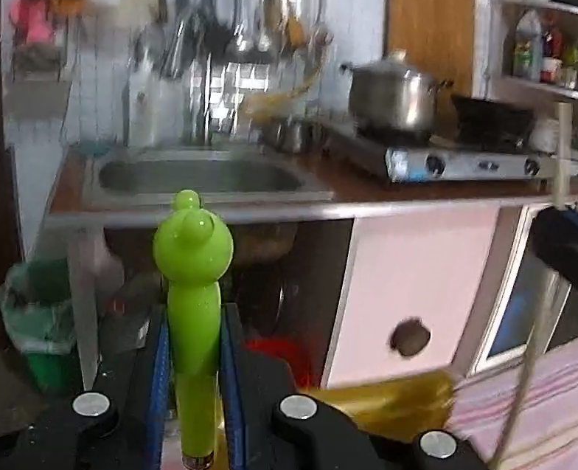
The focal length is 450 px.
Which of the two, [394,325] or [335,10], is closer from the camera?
[394,325]

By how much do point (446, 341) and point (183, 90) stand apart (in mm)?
1112

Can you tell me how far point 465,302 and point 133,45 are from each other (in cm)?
124.8

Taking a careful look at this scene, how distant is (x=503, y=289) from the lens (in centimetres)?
128.5

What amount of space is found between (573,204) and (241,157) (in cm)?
110.4

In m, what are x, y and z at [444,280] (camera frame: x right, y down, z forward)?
(0.446, 0.131, 1.245)

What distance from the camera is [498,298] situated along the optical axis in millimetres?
1297

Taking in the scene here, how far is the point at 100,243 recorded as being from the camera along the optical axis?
3.034ft

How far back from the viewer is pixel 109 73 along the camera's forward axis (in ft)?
3.79

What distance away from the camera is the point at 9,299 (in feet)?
3.43

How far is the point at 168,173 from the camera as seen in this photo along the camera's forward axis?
3.339ft

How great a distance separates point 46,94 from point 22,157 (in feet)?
0.67

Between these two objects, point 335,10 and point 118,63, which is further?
point 335,10

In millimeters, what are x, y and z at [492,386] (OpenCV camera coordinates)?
(211, 151, 411)

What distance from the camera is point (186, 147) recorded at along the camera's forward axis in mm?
1252

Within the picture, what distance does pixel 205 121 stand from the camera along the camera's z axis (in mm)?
1251

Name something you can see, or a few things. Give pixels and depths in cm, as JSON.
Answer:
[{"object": "gas stove", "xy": [450, 158], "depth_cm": 109.5}, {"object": "pot", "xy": [392, 96], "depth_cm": 109.3}, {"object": "steel sink", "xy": [200, 175], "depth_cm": 102.8}, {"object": "corner shelf", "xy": [570, 48], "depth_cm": 156.2}, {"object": "green bin", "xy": [39, 319], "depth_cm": 97.7}, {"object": "green frog-shaped handle", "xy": [193, 297], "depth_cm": 10.3}]

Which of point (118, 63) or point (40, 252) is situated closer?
point (118, 63)
